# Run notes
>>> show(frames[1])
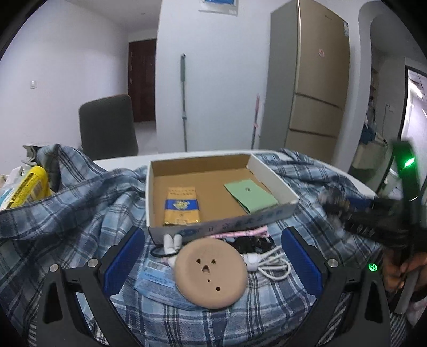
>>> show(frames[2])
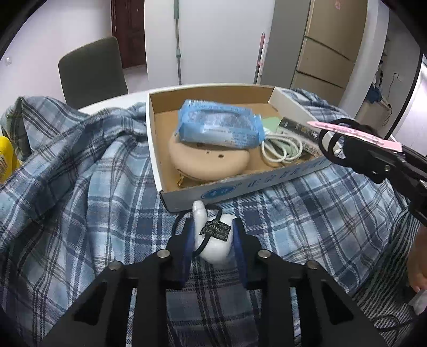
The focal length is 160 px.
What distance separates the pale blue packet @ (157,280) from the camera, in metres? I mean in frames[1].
In camera coordinates, the pale blue packet @ (157,280) has a depth of 0.140 m.
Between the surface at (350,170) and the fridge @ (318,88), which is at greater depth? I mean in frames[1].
As for the surface at (350,170) and the fridge @ (318,88), the farther away is the surface at (350,170).
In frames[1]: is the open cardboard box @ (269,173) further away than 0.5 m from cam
no
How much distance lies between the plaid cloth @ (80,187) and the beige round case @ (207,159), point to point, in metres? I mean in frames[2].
The distance of the plaid cloth @ (80,187) from the beige round case @ (207,159) is about 0.135 m.
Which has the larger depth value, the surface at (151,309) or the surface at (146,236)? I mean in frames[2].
From the camera's viewpoint, the farther of the surface at (151,309) and the surface at (146,236) is the surface at (146,236).
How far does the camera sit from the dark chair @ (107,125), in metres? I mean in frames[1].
The range from the camera to the dark chair @ (107,125) is 0.798 m.
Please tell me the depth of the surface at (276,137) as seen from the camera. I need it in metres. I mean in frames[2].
Seen from the camera, the surface at (276,137) lies at a depth of 0.191 m.
